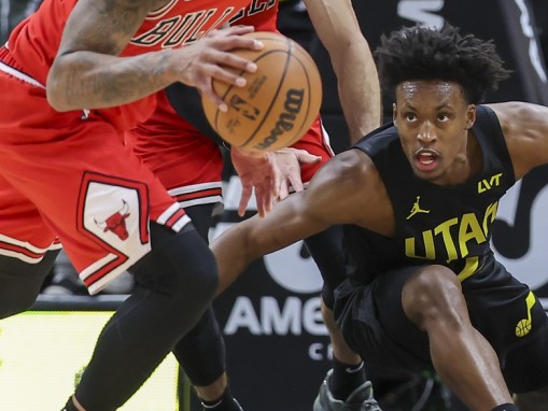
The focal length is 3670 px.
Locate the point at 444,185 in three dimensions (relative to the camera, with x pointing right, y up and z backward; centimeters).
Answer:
(47, 5, -1004)

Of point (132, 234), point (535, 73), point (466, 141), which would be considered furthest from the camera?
point (535, 73)

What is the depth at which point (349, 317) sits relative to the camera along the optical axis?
10.6 meters

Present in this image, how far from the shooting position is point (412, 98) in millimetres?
9772

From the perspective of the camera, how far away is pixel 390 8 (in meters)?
13.2

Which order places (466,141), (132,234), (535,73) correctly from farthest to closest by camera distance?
1. (535,73)
2. (466,141)
3. (132,234)

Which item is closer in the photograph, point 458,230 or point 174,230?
point 174,230

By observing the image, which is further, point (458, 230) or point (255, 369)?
point (255, 369)

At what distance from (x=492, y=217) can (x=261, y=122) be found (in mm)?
2744

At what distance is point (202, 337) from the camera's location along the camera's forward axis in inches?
411

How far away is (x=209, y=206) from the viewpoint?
35.3ft

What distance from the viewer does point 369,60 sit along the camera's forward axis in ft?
32.7

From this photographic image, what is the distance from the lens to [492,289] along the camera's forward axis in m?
10.4

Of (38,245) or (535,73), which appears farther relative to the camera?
(535,73)

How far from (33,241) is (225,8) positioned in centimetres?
75

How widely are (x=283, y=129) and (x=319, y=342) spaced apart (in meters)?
5.47

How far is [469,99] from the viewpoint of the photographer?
9877 millimetres

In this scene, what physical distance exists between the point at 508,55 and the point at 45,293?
2473 mm

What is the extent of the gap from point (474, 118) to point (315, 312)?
133 inches

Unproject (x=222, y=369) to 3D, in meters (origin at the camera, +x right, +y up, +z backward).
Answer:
(-0.15, -0.47, -10.59)

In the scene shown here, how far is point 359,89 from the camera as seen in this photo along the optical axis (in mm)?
9987

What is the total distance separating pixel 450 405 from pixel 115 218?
17.9ft

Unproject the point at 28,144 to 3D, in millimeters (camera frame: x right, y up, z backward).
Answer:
(-553, 137, -8299)
